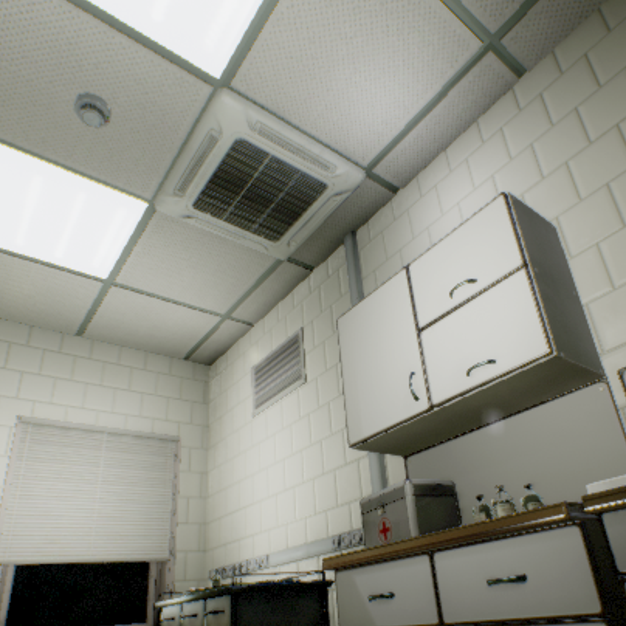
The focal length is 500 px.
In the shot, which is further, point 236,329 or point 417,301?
point 236,329

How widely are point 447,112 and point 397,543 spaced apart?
242 centimetres

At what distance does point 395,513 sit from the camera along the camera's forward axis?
2.09 meters

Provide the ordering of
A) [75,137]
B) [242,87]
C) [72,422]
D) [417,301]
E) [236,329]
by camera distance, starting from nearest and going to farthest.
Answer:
1. [417,301]
2. [242,87]
3. [75,137]
4. [72,422]
5. [236,329]

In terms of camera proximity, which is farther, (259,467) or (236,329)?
(236,329)

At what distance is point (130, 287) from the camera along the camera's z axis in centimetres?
430

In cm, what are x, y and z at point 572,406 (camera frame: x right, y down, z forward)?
(113, 41, 201)

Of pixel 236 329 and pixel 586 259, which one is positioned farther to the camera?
pixel 236 329

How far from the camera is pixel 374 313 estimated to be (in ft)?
8.80

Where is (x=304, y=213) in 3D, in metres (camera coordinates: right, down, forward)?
(-0.04, -0.65, 3.55)

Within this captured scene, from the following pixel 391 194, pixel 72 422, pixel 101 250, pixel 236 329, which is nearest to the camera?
pixel 391 194

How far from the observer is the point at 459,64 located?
279 centimetres

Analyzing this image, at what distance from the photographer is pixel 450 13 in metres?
2.58

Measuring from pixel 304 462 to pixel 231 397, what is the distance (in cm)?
153

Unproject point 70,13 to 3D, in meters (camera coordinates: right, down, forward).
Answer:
(-1.07, -1.31, 2.57)

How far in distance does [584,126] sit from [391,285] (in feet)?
3.88

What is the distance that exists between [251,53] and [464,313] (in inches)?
66.7

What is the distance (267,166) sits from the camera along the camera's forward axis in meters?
3.21

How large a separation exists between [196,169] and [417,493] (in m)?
2.31

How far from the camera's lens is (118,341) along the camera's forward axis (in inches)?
196

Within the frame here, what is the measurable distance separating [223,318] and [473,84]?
2.86 meters

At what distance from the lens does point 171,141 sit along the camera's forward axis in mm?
3140

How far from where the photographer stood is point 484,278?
2.11 metres
